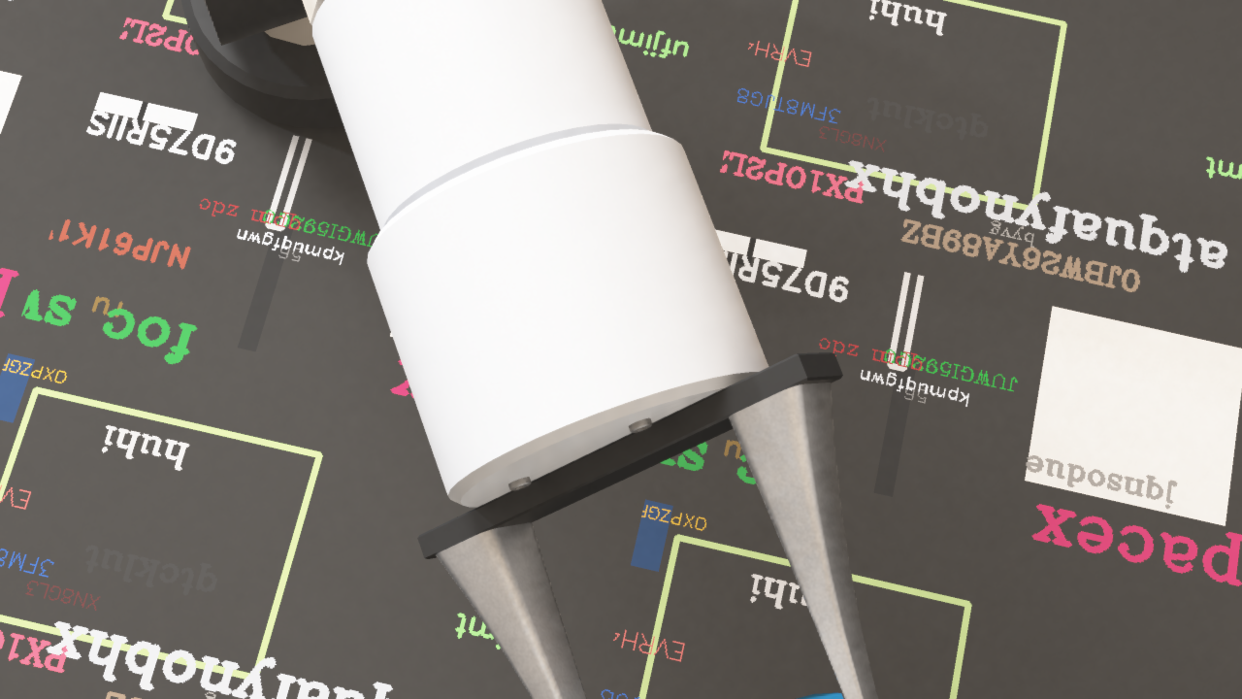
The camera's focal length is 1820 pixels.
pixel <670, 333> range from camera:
374 millimetres.
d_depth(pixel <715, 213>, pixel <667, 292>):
397 millimetres.
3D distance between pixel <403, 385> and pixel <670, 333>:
385 millimetres.
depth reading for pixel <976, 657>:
718 millimetres.
